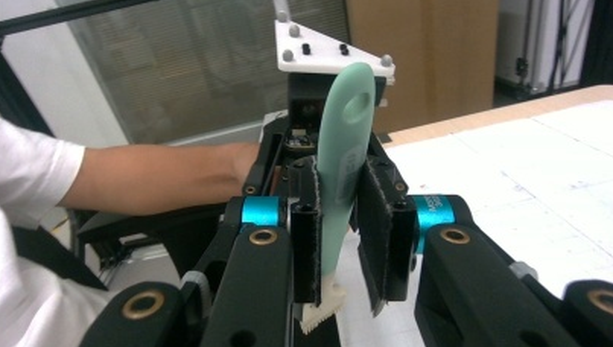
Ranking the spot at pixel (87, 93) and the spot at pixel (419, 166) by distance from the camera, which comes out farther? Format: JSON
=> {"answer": "spot at pixel (87, 93)"}
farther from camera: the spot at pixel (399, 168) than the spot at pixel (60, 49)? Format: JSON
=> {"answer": false}
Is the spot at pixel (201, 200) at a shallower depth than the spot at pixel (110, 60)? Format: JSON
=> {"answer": true}
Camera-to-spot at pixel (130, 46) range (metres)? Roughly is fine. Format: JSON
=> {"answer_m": 2.2}
